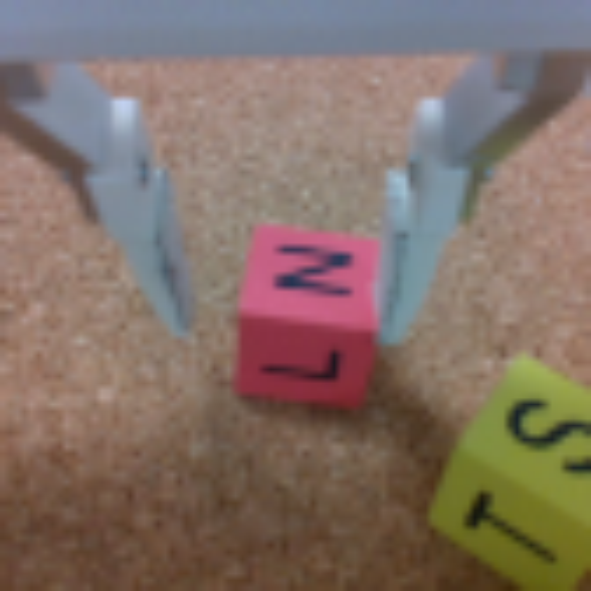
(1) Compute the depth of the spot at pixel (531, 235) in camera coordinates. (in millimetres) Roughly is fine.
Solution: 262 mm
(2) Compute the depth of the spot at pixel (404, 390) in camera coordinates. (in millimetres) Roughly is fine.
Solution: 213 mm
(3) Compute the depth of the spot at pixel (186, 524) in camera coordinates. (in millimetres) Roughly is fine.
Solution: 182 mm
